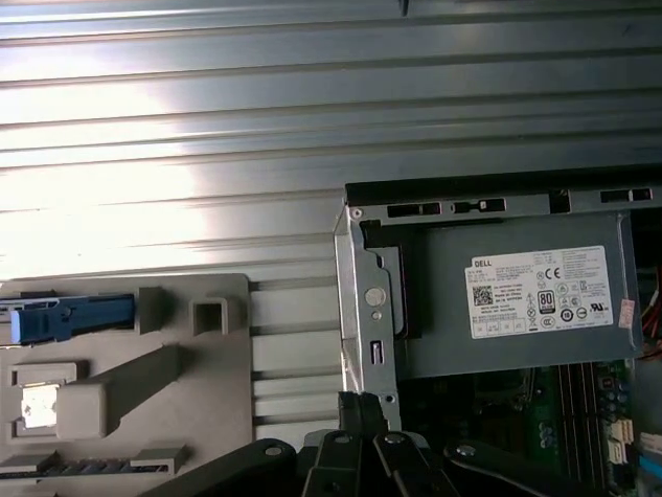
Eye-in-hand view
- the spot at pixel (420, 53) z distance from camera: 39.0 centimeters
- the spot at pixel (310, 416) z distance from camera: 36.5 centimeters
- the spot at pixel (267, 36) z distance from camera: 38.8 centimeters
